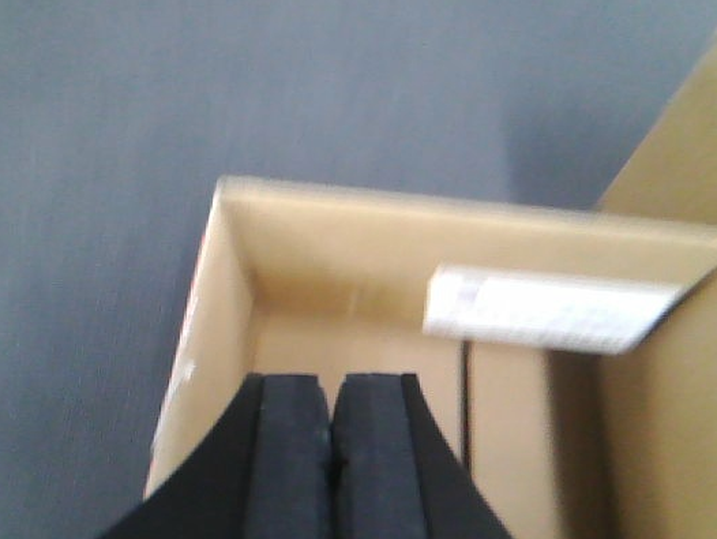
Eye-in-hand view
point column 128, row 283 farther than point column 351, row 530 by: 336 mm.
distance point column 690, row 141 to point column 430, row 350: 165 mm.
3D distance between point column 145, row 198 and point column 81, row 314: 87 mm.
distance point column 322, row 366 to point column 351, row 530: 296 mm.
